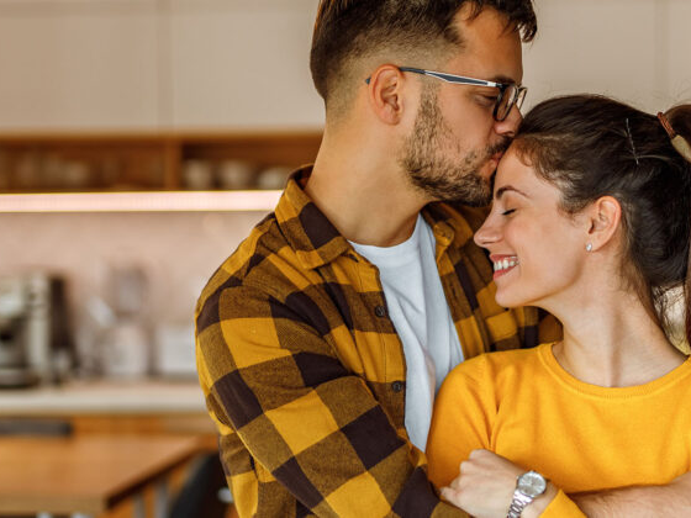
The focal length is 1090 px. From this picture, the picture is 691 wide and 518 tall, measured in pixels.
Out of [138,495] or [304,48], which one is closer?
[138,495]

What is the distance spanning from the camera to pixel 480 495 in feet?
4.49

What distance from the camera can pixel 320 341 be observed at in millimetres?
1478

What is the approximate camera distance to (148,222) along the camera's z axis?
15.5 feet

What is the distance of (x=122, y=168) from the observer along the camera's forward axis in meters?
4.66

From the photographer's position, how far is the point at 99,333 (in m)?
4.72

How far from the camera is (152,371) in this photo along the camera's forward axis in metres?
4.62

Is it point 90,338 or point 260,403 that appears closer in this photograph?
point 260,403

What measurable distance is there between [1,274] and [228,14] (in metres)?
1.56

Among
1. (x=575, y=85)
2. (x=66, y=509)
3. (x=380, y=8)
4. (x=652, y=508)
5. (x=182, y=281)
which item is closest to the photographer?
(x=652, y=508)

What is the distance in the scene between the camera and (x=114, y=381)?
4443 millimetres

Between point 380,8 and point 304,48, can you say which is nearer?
point 380,8

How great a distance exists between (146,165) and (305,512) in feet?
10.7

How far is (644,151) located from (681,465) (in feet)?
1.44

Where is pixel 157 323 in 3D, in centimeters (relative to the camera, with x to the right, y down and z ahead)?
(-80, 28, 474)

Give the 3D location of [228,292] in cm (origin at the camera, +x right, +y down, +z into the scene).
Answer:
(-15, 5, 147)

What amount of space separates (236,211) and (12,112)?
96 centimetres

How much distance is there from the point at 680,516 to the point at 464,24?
0.77 meters

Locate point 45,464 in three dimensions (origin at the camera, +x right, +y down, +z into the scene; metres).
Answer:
(-0.86, 0.59, 3.19)

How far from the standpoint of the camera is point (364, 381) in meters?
1.53

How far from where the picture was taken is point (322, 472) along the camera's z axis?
1.40 m

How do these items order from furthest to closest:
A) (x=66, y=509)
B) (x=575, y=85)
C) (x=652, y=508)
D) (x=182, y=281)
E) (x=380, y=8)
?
(x=182, y=281)
(x=575, y=85)
(x=66, y=509)
(x=380, y=8)
(x=652, y=508)

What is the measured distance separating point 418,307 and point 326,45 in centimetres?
44
